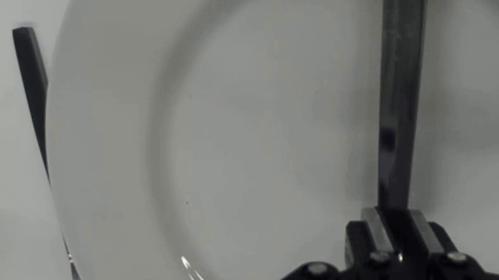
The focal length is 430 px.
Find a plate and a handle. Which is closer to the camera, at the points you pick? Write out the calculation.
Plate: pixel (276, 117), depth ≈ 18.4 cm
Handle: pixel (400, 86), depth ≈ 16.0 cm
Depths: 16.0 < 18.4
Closer to the camera: handle
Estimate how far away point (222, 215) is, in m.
0.197
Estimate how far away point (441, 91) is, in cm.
16.9
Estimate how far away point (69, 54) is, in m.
0.175
